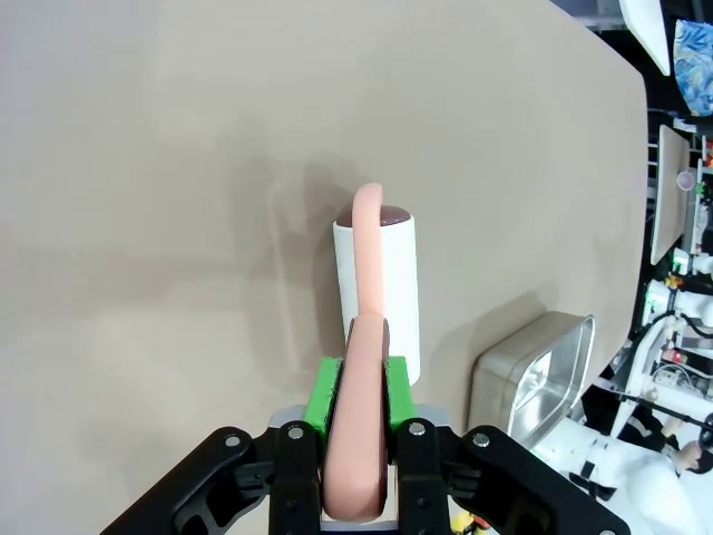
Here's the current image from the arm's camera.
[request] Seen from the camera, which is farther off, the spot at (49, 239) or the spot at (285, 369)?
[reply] That would be the spot at (285, 369).
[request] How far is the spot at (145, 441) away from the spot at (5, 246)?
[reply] It's about 4.8 in.
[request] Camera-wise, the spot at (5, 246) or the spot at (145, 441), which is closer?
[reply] The spot at (5, 246) is closer to the camera.
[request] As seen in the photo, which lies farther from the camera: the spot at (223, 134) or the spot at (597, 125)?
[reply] It's the spot at (597, 125).
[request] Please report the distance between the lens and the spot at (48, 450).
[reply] 5.8 in.
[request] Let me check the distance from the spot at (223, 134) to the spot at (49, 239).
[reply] About 3.7 in.
